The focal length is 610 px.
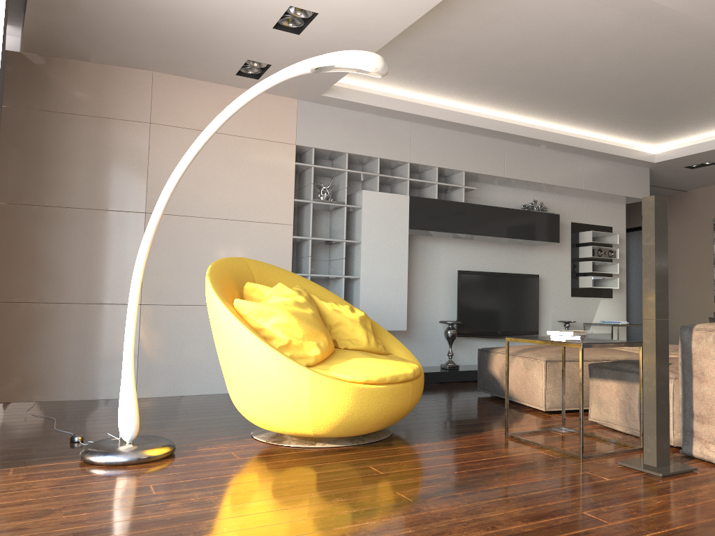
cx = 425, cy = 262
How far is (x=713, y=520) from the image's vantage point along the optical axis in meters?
2.15

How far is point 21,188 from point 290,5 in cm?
240

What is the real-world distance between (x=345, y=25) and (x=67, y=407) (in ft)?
10.3

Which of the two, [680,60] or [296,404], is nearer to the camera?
[296,404]

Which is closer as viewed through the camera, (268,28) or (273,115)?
(268,28)

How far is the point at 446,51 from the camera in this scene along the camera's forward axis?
4.73 metres

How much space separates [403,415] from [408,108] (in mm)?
3207

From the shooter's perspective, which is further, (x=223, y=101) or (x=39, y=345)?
(x=223, y=101)

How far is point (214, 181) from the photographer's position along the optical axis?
4.94 metres

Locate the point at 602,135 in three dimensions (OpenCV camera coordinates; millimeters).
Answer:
(2011, -1426, 6938)

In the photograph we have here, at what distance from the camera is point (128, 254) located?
4607 mm

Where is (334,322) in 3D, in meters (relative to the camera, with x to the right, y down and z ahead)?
(-0.55, 0.37, 3.74)

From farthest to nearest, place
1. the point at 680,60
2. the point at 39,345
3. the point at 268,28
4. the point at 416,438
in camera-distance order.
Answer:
the point at 680,60 → the point at 39,345 → the point at 268,28 → the point at 416,438

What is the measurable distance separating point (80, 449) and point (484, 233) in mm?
4196

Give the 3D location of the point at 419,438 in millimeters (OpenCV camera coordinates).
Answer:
(-33, 974, 3382)

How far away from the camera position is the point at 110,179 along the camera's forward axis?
4595 millimetres

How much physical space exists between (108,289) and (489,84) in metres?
3.52

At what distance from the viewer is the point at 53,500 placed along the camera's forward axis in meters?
2.23

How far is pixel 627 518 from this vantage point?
7.05ft

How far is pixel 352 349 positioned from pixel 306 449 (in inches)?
28.0

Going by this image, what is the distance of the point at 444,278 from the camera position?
647cm

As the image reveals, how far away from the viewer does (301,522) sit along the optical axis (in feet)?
6.74

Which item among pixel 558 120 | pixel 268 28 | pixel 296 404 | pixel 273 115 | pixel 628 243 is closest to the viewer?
pixel 296 404
